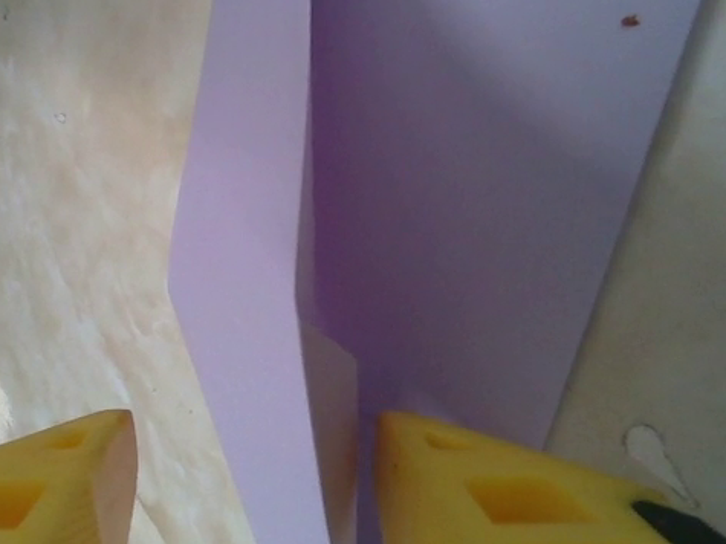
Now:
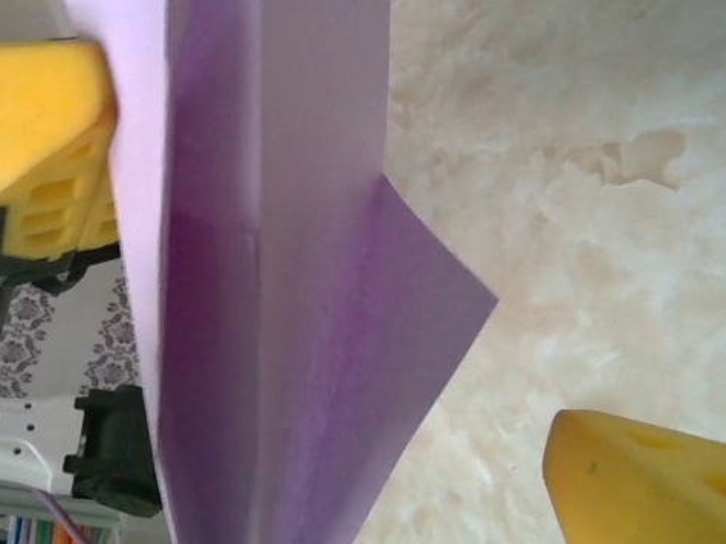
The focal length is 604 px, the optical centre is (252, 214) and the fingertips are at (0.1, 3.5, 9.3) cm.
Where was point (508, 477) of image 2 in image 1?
[149, 402]
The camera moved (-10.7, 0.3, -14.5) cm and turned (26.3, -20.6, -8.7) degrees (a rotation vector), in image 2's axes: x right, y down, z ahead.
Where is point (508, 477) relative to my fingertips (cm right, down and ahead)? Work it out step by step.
Match in image 1: (149, 402)
Lens distortion: small
With the camera's turn undone = (149, 402) rotated by (-26.3, 20.6, 8.7) degrees = (312, 780)
Shift in y = 780 − 477 = 303 px
Pixels from centre = 780 − 214 = 566 px
Depth = (focal length × move down − pixels from centre × move ahead) / shift = (604 × 0.3 − 566 × (-14.5)) / 303 = (181.2 − (-8207)) / 303 = 8388.2 / 303 = 27.7 cm
Right of the camera ≈ 11.9 cm
Down from the camera ≈ 12.2 cm
Offset = (right, down, depth) − fingertips = (11.9, 12.2, 27.7) − (0.1, 3.5, 9.3) = (11.8, 8.7, 18.4) cm
If I closed now, would that point be between the fingertips? no
